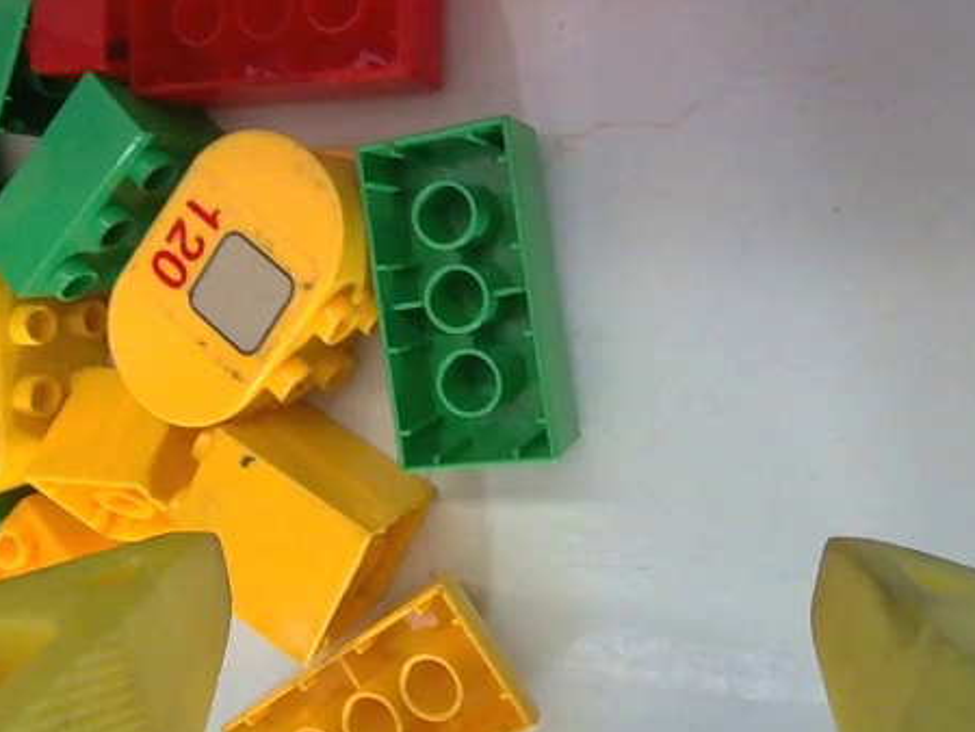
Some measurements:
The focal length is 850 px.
Q: To grasp the green lego at (469,304), what opening width is needed?
A: 3.4 centimeters.
Q: Determine the length of the green lego at (469,304).
A: 6.3 centimeters.
Q: What's the z-distance of the green lego at (469,304) from the camera?
A: 16.4 centimeters.
Q: the depth at the yellow brick at (315,516)?
A: 16.0 centimeters.
